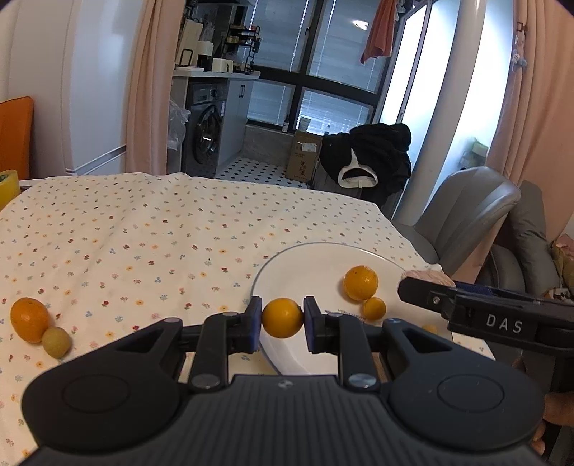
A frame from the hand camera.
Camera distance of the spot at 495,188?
The camera is 79.5 cm from the spot at 495,188.

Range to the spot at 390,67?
Somewhere near 200.9 cm.

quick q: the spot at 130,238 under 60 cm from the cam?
yes

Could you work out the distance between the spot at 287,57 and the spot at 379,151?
I get 193.0 cm.

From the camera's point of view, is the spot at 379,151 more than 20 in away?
yes

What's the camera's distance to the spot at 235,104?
209.0 cm from the camera.

